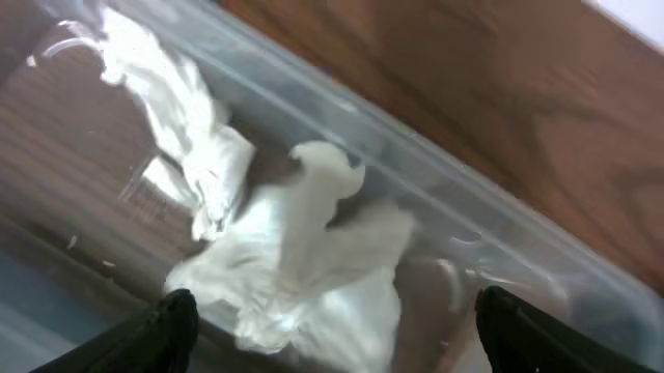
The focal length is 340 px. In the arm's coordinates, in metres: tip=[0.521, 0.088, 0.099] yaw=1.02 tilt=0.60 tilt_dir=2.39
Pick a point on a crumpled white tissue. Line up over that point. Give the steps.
Crumpled white tissue: at (302, 249)
Spot straight below the gripper: (313, 276)
Error right in the picture ≈ -0.006 m
Error up in the picture ≈ 0.013 m
Picture right, in the arm's axes = (cos(yaw), sin(yaw)) = (cos(1.02), sin(1.02)) = (0.523, 0.852)
Picture up, in the arm's axes = (-sin(yaw), cos(yaw)) = (-0.852, 0.523)
Move = error right × picture right + error up × picture up = -0.006 × (0.523, 0.852) + 0.013 × (-0.852, 0.523) = (-0.014, 0.002) m
Target = tip + move = (0.521, 0.088) + (-0.014, 0.002) = (0.507, 0.090) m
Distance to move = √((-0.014)² + 0.002²) = 0.014 m
Lined up already (within 0.02 m)? 0.014 < 0.02, so yes
